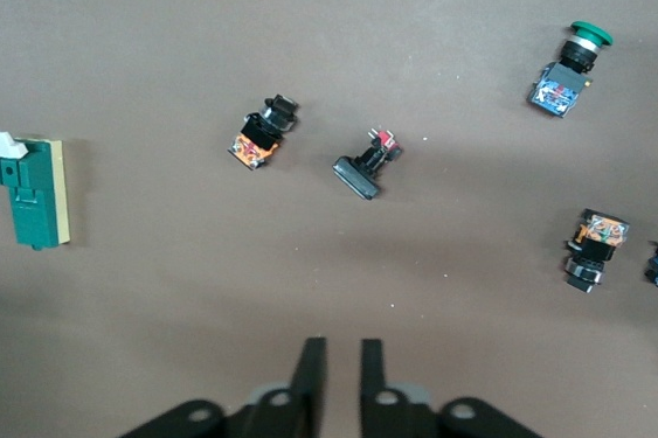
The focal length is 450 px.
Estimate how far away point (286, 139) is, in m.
0.470
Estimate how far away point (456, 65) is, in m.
0.430
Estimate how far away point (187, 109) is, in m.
0.478
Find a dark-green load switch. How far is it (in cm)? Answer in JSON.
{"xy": [30, 168], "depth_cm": 47.5}
